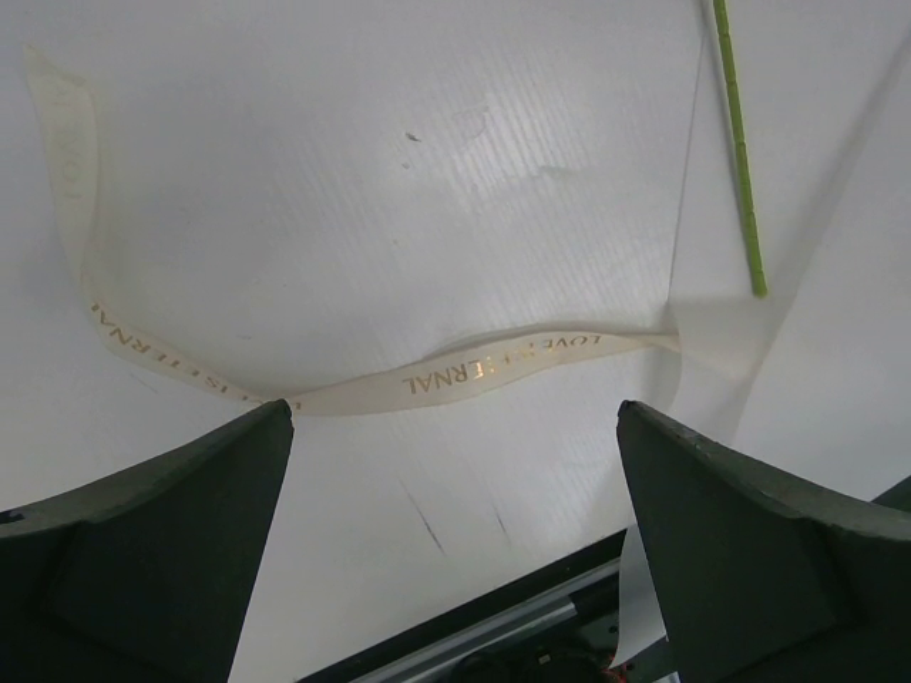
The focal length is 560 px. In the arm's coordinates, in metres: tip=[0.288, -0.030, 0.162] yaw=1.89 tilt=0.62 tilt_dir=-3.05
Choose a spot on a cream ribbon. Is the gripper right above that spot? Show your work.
Cream ribbon: at (457, 376)
Where the gripper would land: (410, 303)
Error right in the image ~ 0.024 m
Error up in the image ~ -0.041 m
Image right, in the arm's axes = (cos(yaw), sin(yaw)) = (cos(1.89), sin(1.89)) = (-0.314, 0.949)
Image up, in the arm's axes = (-sin(yaw), cos(yaw)) = (-0.949, -0.314)
Move = error right * image right + error up * image up = 0.024 * (-0.314, 0.949) + (-0.041) * (-0.949, -0.314) = (0.031, 0.036) m
Goal = tip + move = (0.288, -0.030) + (0.031, 0.036) = (0.319, 0.006) m
Distance to move = sqrt(0.031**2 + 0.036**2) = 0.048 m
Lined up (within 0.02 m)? 0.048 >= 0.02, so no
